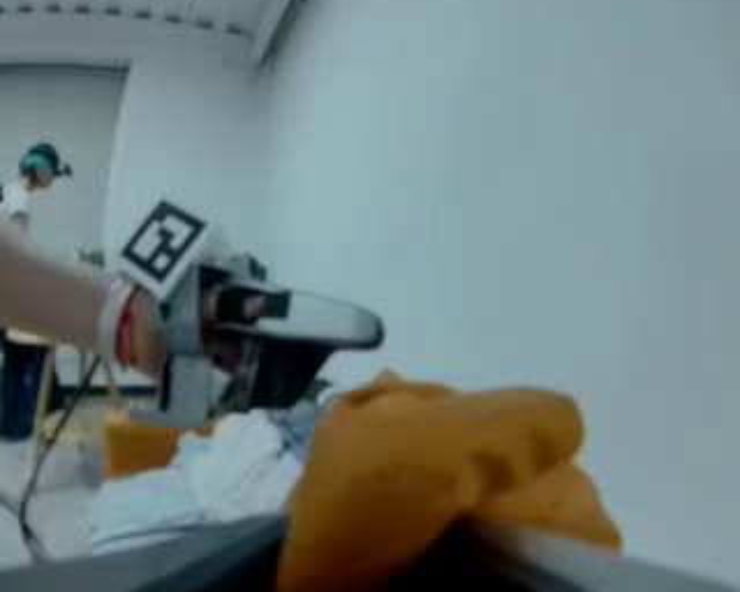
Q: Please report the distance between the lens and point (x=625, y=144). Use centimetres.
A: 37.2cm.
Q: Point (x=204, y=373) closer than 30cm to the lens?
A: Yes.
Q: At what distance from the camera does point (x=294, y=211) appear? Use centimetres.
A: 152.9cm.
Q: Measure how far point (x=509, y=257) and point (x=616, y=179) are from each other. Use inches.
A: 7.6in.
